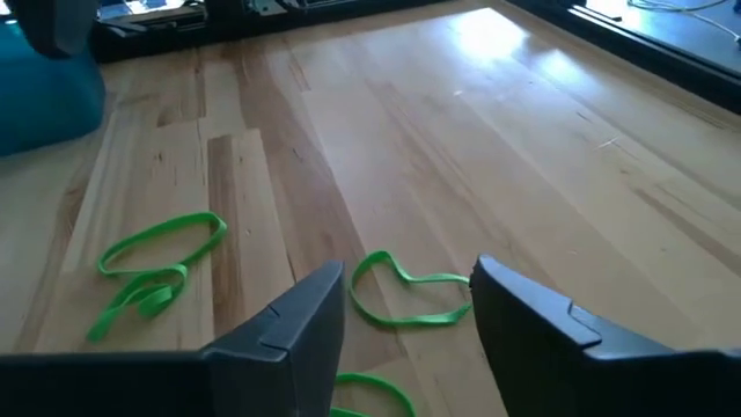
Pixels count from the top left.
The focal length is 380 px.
What is the depth gap between the gripper fingertips and the teal basket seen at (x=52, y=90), along the approach direction only, in centimetres?
Approx. 21.5 cm
left or right of the jaws: the teal basket
Left
quick one: wrist camera frame, up or down for the fingers to point at the teal basket
Up
